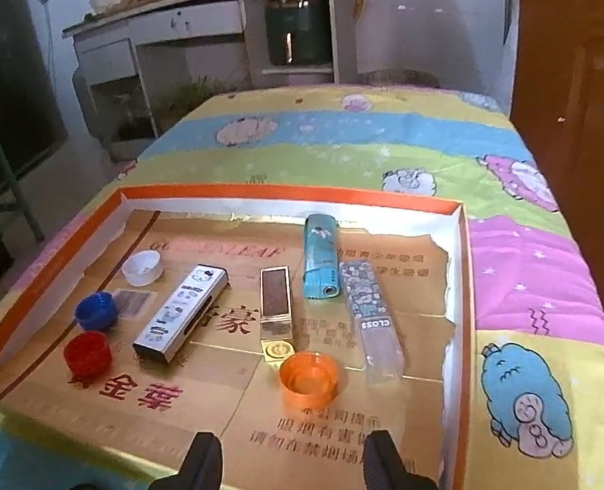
[INFO] the spot at pixel (118, 378) distance to camera (centimeters): 21.6
[INFO] nearer of the spot at pixel (365, 21) and the spot at pixel (513, 450): spot at pixel (513, 450)
[INFO] viewer distance to the spot at pixel (348, 110) (centimeters): 56.2
[INFO] distance camera to the spot at pixel (207, 394) (centimeters): 20.5
